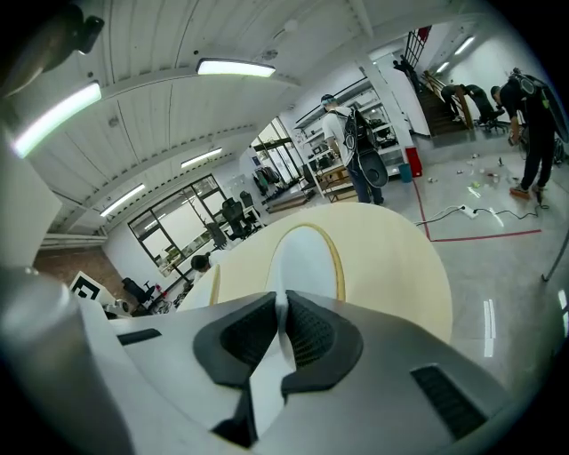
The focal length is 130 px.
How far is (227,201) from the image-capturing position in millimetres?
2565

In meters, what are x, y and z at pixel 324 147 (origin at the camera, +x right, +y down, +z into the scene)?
(1.006, -1.730, 2.766)

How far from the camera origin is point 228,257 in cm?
78.4

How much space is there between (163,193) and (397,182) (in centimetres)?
629.9

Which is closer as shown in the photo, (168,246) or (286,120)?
(168,246)

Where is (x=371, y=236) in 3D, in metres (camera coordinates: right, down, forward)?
(0.245, 0.035, 0.327)

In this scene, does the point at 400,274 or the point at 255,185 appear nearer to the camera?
the point at 400,274

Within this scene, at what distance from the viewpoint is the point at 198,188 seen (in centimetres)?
448.6

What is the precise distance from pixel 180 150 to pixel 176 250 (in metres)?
3.199

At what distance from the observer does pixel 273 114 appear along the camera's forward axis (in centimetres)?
327.1

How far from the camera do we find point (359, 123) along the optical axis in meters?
1.168

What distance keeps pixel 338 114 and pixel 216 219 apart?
4.857 meters

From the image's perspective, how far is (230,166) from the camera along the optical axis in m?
5.044

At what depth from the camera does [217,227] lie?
226.3cm

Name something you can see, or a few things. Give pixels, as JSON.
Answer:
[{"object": "white sole", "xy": [306, 262]}]

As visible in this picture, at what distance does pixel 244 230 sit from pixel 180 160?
2.789 metres

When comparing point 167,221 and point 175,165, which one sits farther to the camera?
point 167,221

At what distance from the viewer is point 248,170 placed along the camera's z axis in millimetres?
5417
